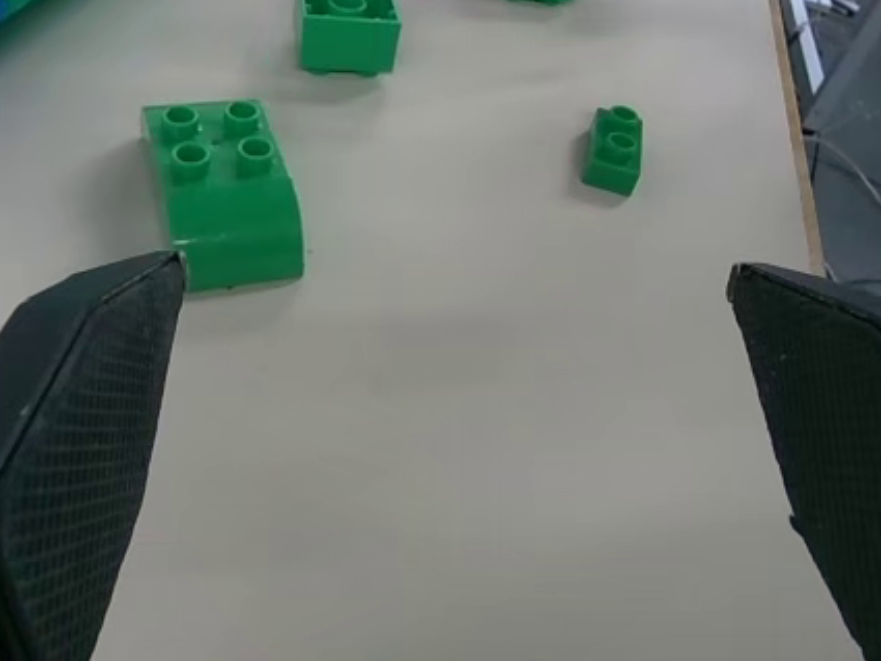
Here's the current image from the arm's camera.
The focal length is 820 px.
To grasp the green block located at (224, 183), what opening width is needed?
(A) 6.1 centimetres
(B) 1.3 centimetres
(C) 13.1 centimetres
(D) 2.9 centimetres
D
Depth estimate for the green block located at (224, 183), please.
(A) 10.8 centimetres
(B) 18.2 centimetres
B
